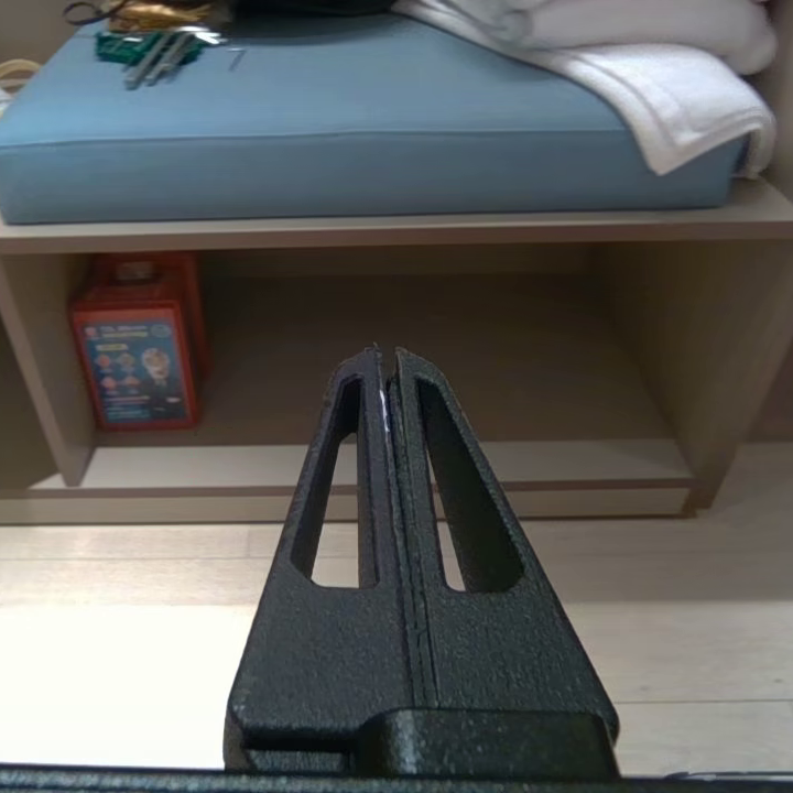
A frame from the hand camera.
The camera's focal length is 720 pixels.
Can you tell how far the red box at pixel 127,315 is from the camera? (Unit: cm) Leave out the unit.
87.0
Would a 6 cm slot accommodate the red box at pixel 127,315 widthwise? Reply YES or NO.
NO
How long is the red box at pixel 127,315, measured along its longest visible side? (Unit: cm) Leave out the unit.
19.9
